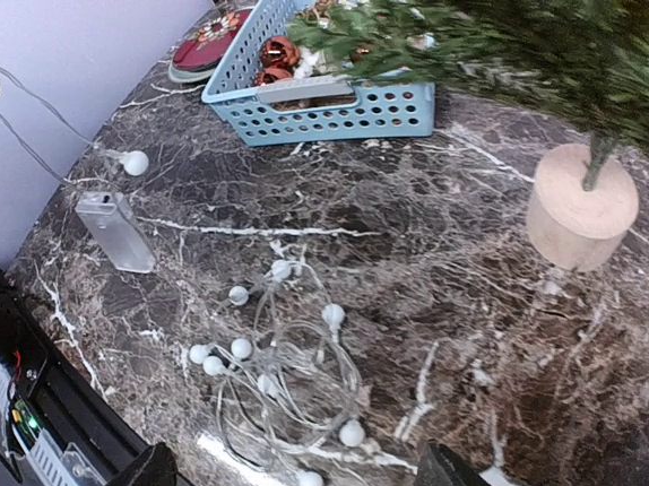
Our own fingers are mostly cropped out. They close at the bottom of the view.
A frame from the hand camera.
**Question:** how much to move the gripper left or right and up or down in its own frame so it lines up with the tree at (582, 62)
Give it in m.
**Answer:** 0.098 m right, 0.112 m up.

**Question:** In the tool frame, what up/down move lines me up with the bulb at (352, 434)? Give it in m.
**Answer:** 0.112 m down.

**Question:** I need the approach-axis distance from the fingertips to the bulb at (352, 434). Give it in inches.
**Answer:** Approximately 4.2 in.

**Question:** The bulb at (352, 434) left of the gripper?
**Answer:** No.

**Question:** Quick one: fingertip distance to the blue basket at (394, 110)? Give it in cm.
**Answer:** Approximately 29.0 cm.

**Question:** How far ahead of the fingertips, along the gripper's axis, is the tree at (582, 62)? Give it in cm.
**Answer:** Approximately 5.4 cm.

